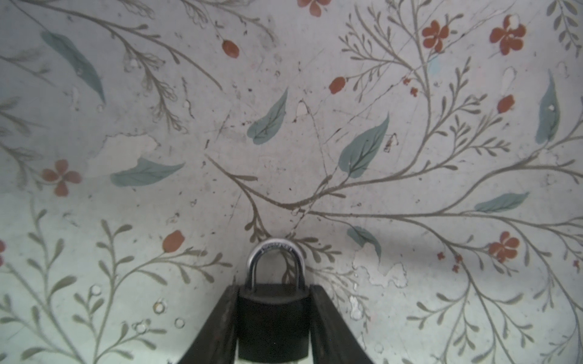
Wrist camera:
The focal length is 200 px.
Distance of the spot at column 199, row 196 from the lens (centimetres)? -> 9.3 cm
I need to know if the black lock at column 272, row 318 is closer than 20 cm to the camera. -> yes
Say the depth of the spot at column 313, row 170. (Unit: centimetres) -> 9.5 cm
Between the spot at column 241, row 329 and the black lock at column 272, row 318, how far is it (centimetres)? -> 1.5 cm
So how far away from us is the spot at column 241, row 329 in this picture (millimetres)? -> 84 mm
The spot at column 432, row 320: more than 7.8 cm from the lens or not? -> yes
